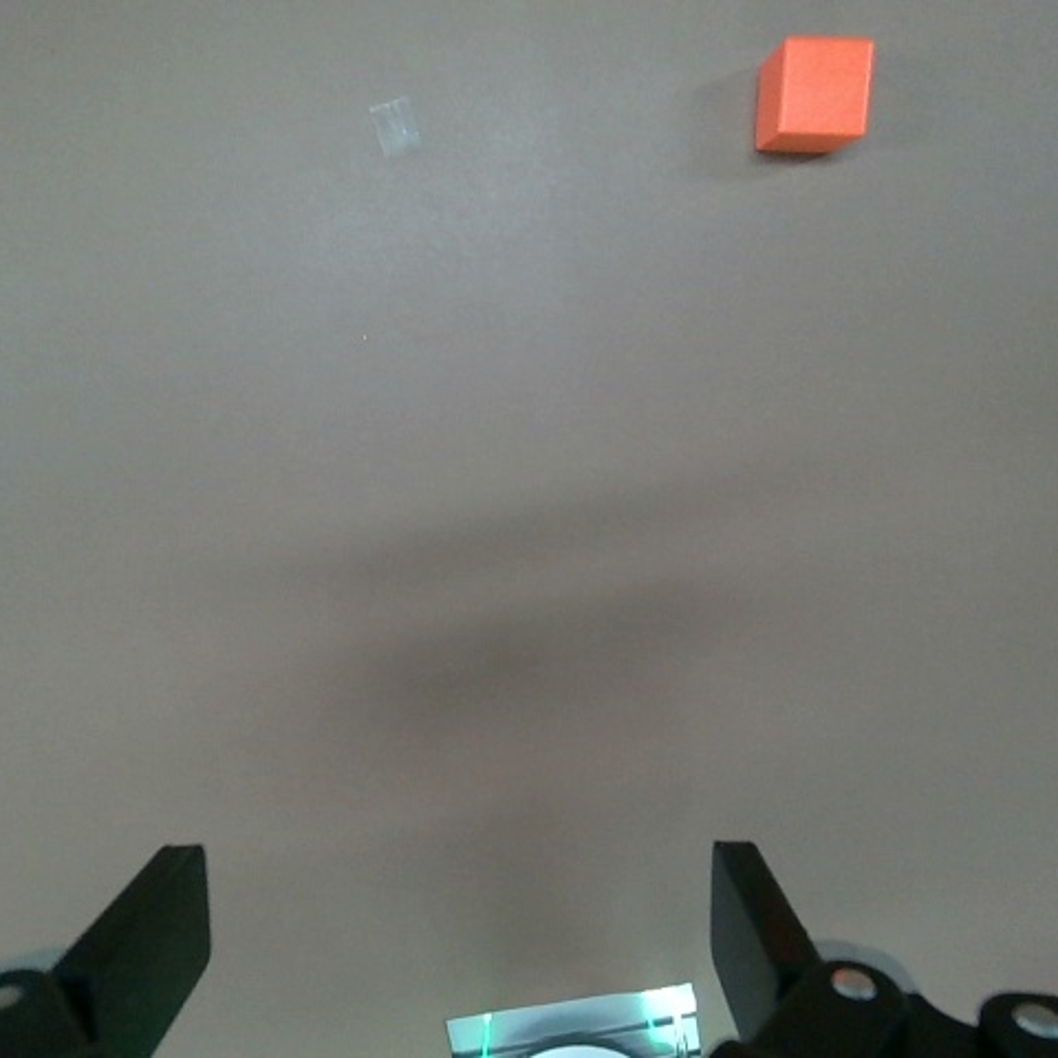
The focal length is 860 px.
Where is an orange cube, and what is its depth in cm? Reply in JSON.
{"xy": [814, 82], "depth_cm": 46.9}
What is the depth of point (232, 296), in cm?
53.6
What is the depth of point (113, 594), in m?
0.582
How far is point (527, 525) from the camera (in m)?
0.575
